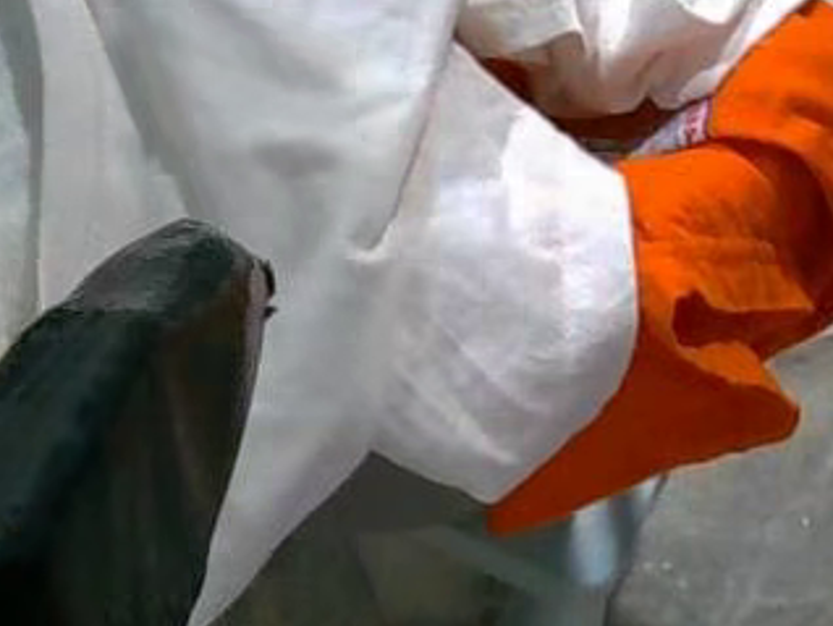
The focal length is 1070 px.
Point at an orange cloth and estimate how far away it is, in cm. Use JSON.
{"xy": [758, 237], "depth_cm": 29.6}
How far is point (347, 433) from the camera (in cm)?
25.6
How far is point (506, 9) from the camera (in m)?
0.315
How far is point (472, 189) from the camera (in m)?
0.266
